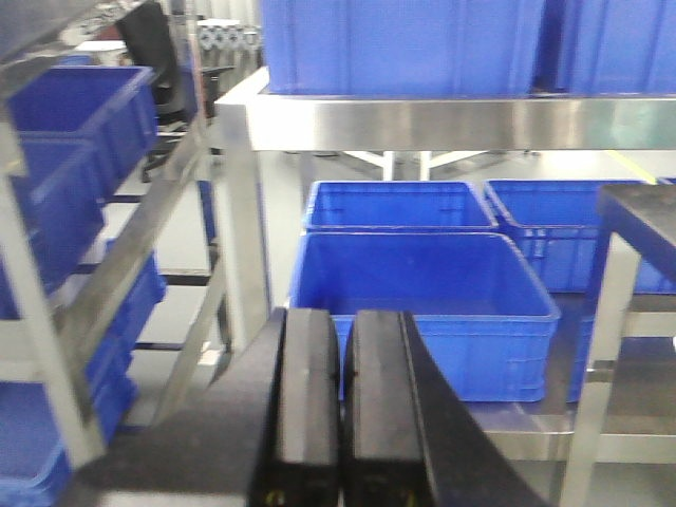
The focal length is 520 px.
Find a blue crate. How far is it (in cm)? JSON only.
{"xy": [418, 48], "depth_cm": 62.2}
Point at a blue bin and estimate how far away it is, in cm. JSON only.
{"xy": [341, 206], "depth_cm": 139.4}
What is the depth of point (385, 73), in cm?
63.5
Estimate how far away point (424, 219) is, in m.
1.395
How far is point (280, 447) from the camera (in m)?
0.075
